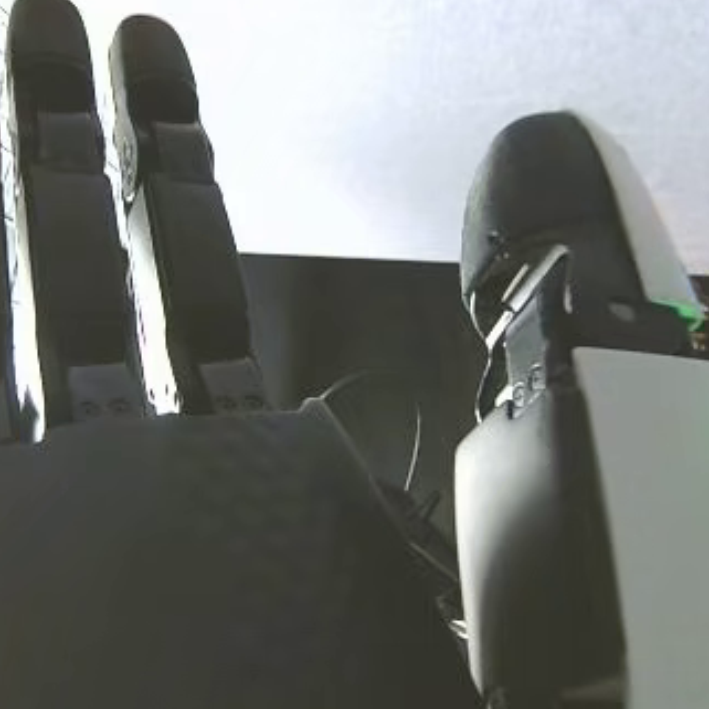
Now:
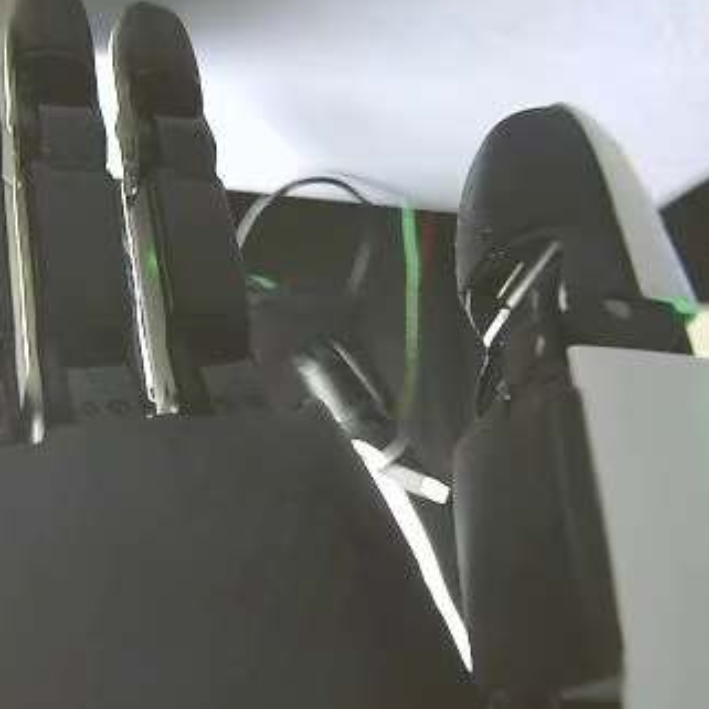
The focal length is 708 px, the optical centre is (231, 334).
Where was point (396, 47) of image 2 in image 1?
[464, 127]
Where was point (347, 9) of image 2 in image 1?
[415, 99]
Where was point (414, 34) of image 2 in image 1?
[479, 115]
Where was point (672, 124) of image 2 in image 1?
out of view
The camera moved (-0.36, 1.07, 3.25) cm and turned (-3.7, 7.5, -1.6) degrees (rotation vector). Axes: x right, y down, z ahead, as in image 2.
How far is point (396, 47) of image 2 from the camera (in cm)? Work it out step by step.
In image 1: (464, 127)
Lens distortion: small
With the camera's turn undone = (464, 127) rotated by (3.7, -7.5, 1.6) degrees = (375, 90)
Parallax in y = 90 - 47 = 43 px
Pixels from centre = 90 - 334 = -244 px
Depth = (focal length * move down - pixels from centre * move ahead) / parallax = (708 * 1.07 - (-244) * 3.25) / 43 = (757.56 - (-793)) / 43 = 1550.56 / 43 = 36.1 cm
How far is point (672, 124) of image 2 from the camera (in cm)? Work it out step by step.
In image 1: out of view, so can't triangulate
Depth ~ 38.3 cm
